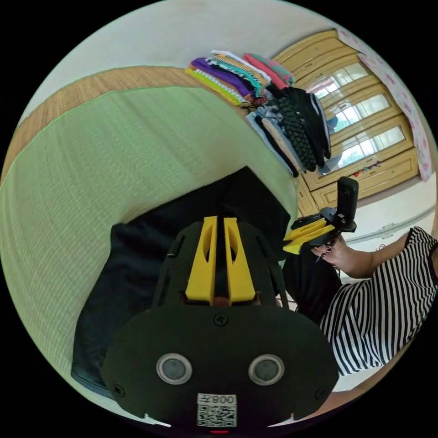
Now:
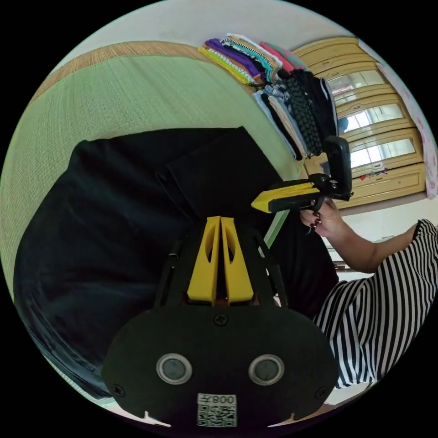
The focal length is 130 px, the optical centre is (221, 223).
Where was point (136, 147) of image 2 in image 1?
[169, 220]
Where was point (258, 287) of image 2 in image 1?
on the gripper
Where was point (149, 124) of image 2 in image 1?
[172, 190]
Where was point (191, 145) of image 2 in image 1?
[212, 203]
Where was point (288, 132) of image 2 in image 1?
[283, 151]
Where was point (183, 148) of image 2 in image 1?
[206, 209]
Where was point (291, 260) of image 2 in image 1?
[299, 274]
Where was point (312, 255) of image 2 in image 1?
[316, 267]
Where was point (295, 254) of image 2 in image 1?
[302, 269]
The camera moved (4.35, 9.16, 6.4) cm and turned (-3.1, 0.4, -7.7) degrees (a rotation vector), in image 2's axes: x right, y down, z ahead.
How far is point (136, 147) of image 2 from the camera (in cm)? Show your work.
Match in image 1: (169, 220)
Lens distortion: too large to triangulate
Depth ≈ 15.9 cm
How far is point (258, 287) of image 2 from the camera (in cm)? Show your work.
Match in image 1: it moves with the camera, so can't triangulate
Depth ≈ 6.6 cm
